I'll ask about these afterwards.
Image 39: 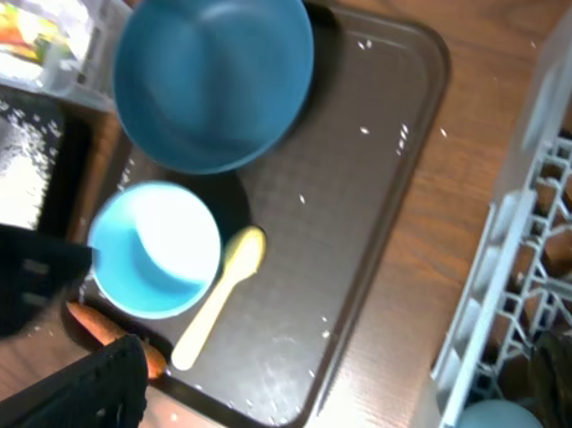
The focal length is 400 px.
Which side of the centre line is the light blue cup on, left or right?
left
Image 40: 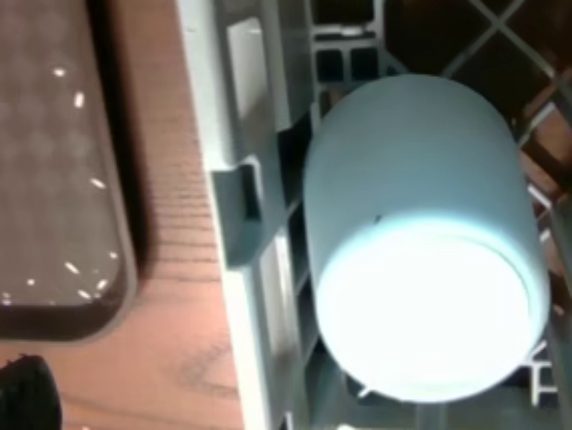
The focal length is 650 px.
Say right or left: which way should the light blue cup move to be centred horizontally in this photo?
left
